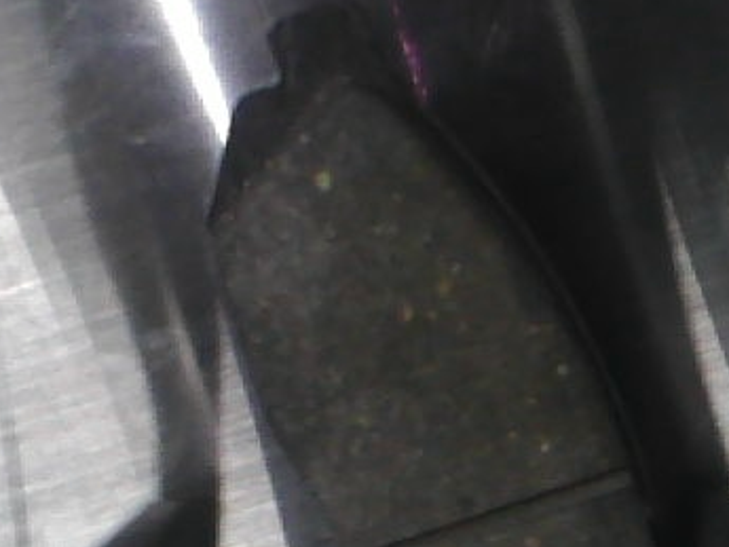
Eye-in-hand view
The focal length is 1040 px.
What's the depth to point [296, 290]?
11.3 centimetres.
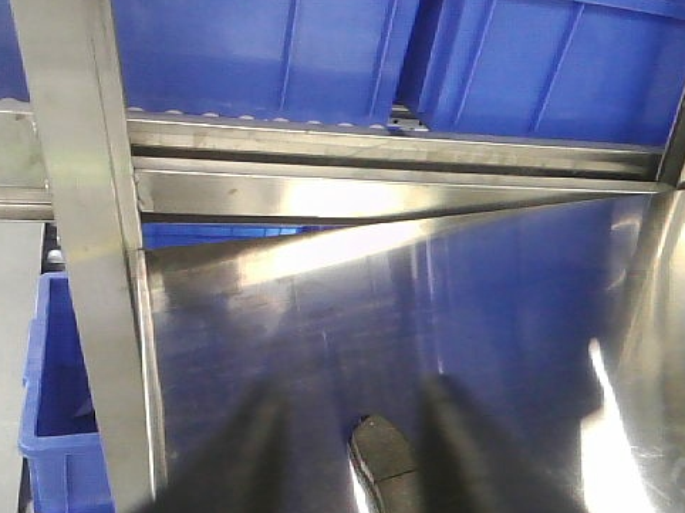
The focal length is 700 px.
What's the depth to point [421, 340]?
51.3 centimetres.
